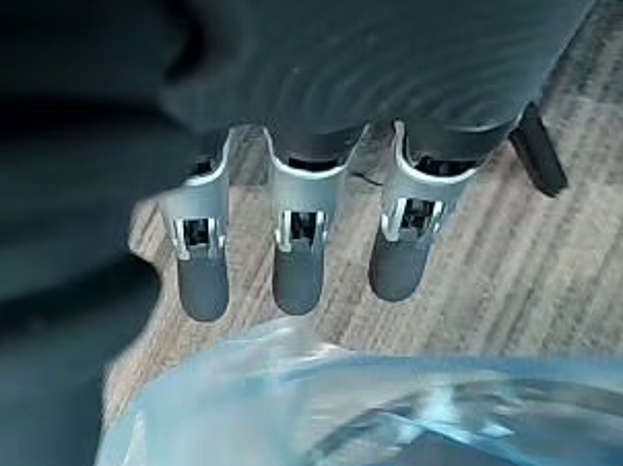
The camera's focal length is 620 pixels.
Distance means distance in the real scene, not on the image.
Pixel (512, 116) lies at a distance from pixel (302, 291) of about 0.11 meters.
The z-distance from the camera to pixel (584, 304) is 0.42 meters.
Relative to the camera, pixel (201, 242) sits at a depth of 0.18 meters.
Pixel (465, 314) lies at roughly 0.46 meters from the camera.
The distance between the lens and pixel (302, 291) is 0.20 meters.
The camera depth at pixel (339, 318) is 0.52 meters.
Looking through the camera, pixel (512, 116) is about 0.09 meters away.
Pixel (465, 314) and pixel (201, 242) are 0.32 meters apart.
